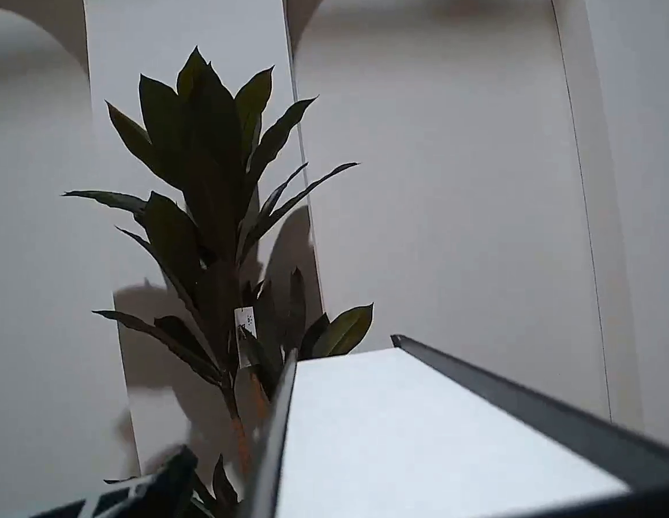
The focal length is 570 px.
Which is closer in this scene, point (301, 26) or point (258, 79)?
point (258, 79)

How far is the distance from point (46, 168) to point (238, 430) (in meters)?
0.907

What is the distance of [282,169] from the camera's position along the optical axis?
4.542 ft

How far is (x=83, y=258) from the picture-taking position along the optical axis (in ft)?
5.041

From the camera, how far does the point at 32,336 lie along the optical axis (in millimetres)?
1521

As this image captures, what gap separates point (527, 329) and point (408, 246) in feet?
1.384

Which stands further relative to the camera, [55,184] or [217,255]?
[55,184]

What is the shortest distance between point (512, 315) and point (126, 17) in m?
1.275

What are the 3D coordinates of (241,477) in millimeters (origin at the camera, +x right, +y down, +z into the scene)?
(-234, 522, 1321)

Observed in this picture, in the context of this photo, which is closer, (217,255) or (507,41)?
(217,255)

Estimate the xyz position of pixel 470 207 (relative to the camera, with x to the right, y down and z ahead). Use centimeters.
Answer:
(37.9, -15.4, 158.4)

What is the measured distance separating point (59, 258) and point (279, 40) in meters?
0.817

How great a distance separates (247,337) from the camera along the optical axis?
1.175m

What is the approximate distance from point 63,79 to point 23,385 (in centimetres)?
84.6

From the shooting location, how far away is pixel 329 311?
1561 mm

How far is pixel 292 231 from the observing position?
1.371 m

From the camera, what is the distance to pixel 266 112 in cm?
139.1

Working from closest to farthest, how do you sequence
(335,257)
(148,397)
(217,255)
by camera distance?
(217,255) < (148,397) < (335,257)

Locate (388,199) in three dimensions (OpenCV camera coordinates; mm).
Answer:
(146, -175, 1586)

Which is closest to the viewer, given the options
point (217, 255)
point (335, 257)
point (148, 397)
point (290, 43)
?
point (217, 255)

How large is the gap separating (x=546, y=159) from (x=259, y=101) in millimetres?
893

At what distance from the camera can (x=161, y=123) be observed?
1057mm

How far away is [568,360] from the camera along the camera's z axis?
61.05 inches
